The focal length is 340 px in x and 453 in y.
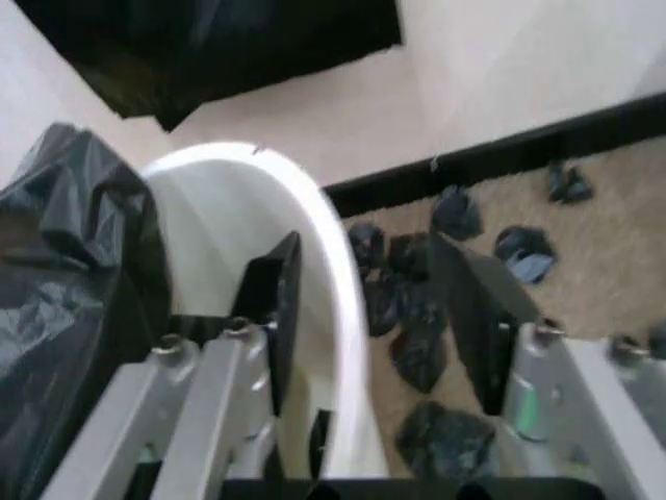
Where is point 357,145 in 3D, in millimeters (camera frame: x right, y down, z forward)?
(40, -109, 455)

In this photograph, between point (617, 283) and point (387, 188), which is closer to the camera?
point (617, 283)

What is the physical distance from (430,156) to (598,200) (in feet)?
0.690

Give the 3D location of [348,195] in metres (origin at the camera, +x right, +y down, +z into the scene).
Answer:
(0.030, -0.064, 0.501)

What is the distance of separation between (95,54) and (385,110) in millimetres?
312

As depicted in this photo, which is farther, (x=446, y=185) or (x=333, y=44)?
(x=446, y=185)

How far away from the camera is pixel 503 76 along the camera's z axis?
1.287 ft

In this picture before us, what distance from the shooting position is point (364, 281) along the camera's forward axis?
1.515ft

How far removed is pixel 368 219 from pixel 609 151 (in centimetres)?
32.7

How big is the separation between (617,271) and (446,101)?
0.239 metres

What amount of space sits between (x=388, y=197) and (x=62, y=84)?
0.429 metres

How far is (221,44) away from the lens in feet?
1.004

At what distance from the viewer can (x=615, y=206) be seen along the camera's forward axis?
0.406 meters

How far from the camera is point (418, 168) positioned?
47.0cm

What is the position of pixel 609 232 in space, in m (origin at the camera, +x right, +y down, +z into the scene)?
(0.333, -0.018, 0.393)

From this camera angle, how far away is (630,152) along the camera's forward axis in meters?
0.433

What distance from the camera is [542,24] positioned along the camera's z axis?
35.7cm

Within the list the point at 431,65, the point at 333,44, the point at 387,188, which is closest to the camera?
the point at 333,44

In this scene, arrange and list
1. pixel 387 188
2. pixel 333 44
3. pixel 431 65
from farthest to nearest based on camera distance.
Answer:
pixel 387 188 → pixel 431 65 → pixel 333 44

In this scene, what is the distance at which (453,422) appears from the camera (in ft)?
1.156

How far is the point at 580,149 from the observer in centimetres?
44.3

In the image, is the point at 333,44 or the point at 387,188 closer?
the point at 333,44

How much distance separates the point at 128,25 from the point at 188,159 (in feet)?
0.515
